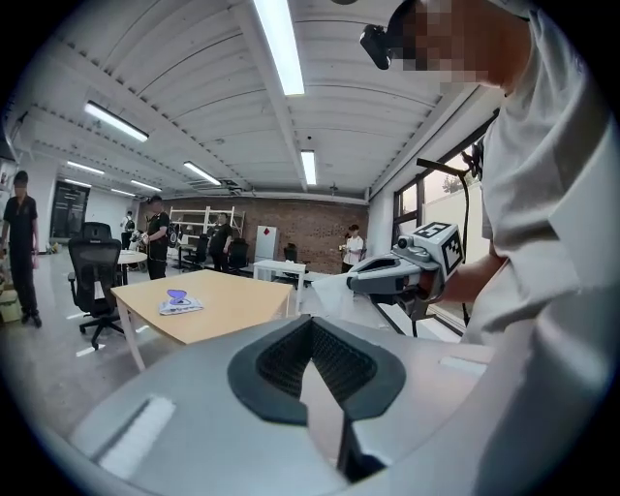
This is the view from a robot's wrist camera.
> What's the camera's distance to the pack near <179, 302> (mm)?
Roughly 599 millimeters.
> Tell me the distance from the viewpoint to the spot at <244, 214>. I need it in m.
Depth: 4.761 meters.
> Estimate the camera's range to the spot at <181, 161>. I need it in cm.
Close to 280.6 centimeters.
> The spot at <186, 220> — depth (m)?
Maybe 4.696 meters.
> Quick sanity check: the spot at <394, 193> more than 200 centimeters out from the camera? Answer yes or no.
Yes
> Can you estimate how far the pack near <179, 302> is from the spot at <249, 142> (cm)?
Roughly 296.6 centimeters in a straight line.
